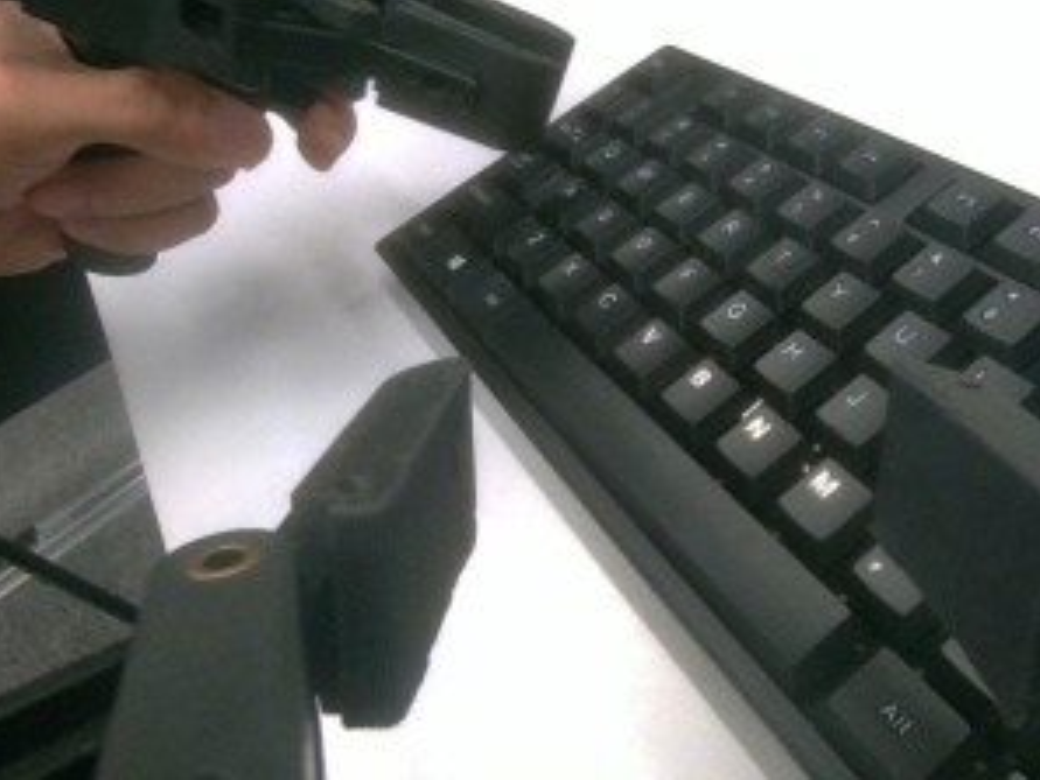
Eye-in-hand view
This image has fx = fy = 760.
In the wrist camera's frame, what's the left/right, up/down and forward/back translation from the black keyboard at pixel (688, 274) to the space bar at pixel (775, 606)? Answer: 1.0 cm right, 6.6 cm down and 5.7 cm back.
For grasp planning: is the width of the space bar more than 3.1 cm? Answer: Nope.
